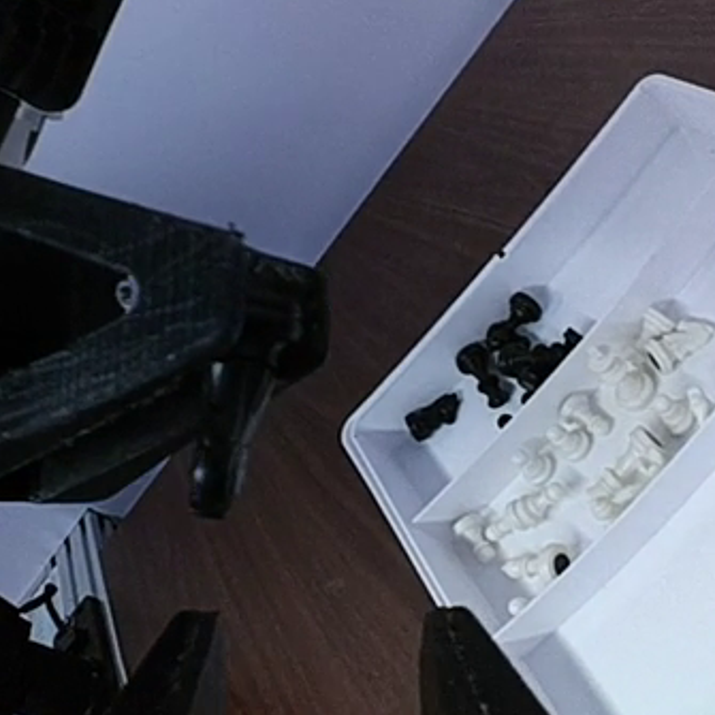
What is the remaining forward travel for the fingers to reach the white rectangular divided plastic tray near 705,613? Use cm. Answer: The white rectangular divided plastic tray near 705,613: 9.2 cm.
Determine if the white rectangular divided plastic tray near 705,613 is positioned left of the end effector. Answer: nope
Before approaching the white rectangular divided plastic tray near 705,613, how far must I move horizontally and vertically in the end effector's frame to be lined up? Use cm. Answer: To center the white rectangular divided plastic tray near 705,613 on the tool axis, the gripper moves 15.0 cm to the right and 13.1 cm down.
